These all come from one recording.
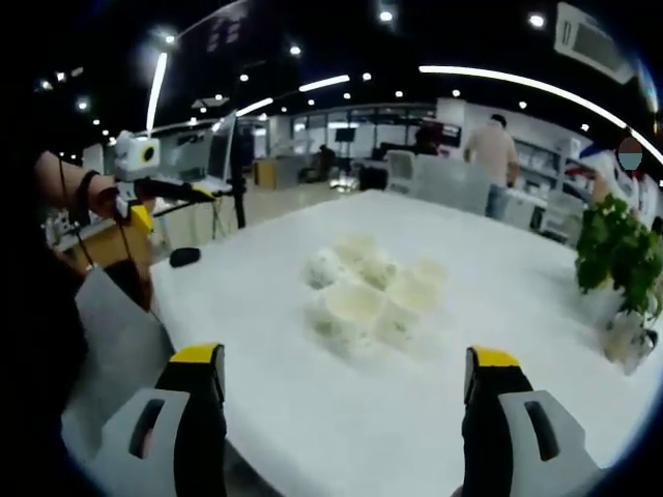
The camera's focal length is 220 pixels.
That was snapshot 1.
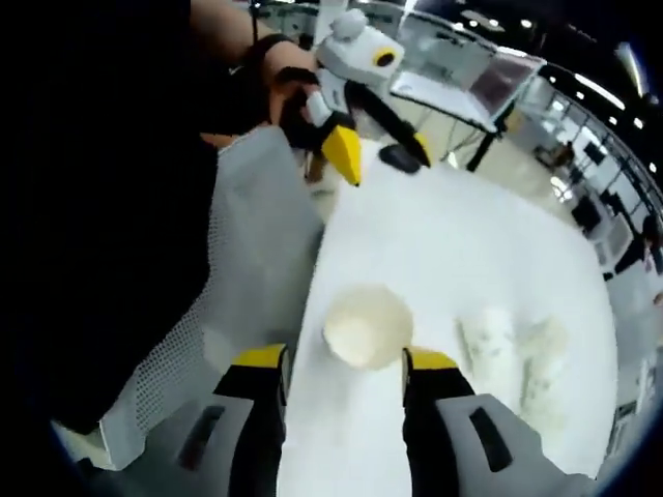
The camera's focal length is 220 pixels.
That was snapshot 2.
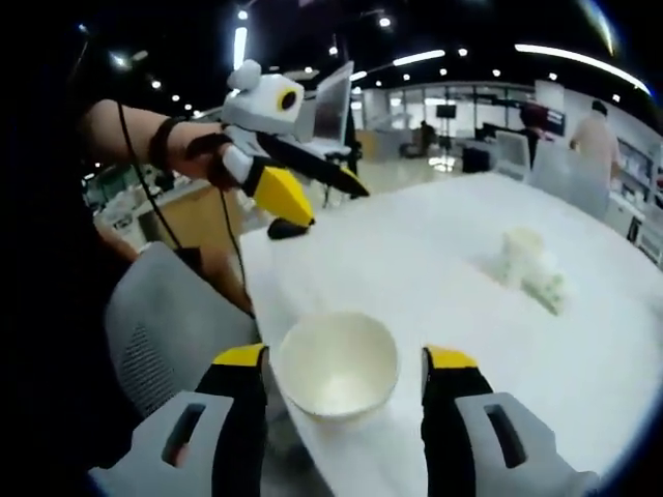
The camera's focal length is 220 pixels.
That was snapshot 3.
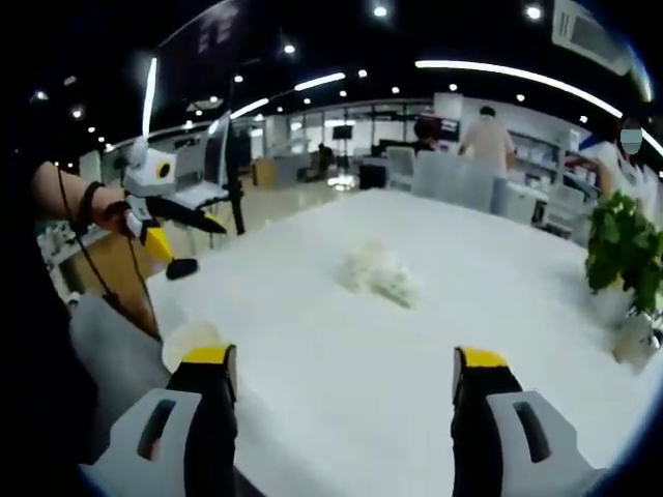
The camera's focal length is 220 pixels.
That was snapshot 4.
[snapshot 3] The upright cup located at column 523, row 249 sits 23 cm from the camera.
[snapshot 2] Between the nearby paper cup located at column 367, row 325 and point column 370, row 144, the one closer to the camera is the nearby paper cup located at column 367, row 325.
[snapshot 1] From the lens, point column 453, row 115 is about 377 cm away.
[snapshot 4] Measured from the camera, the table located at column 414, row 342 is 30 cm away.
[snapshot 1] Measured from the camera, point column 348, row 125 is 510 cm away.
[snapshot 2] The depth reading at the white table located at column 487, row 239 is 37 cm.
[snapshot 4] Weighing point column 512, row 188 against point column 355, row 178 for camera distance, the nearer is point column 512, row 188.
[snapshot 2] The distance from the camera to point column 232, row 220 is 19 cm.
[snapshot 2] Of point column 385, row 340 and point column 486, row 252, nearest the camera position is point column 385, row 340.
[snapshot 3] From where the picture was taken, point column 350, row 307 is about 29 cm away.
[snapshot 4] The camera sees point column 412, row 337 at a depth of 31 cm.
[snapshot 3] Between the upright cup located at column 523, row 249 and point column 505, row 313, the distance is 9 cm.
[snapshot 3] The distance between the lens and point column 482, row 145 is 321 cm.
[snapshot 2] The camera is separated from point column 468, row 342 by 24 cm.
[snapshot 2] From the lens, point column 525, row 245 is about 39 cm away.
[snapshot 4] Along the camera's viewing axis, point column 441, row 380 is 24 cm out.
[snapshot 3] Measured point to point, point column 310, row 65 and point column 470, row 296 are 576 cm apart.
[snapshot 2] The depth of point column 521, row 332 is 27 cm.
